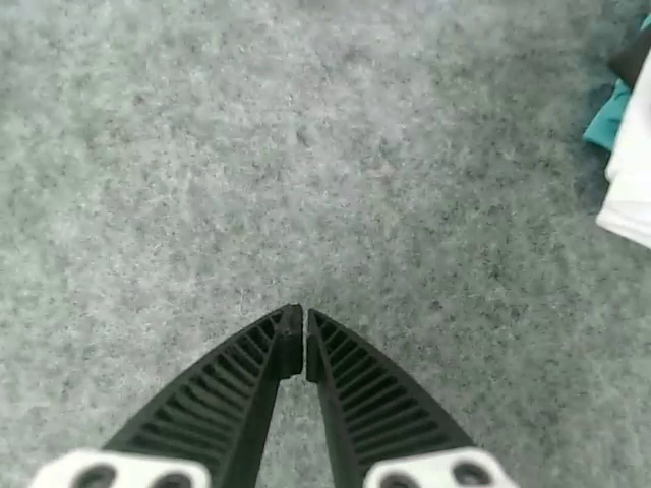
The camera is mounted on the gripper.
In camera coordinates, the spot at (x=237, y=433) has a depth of 0.081 m.
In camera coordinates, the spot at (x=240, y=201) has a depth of 0.144 m.
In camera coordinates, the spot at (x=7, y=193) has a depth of 0.144 m.
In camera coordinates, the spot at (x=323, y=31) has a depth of 0.150 m.
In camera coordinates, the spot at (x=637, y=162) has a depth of 0.099 m.
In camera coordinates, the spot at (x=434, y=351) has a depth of 0.138 m.
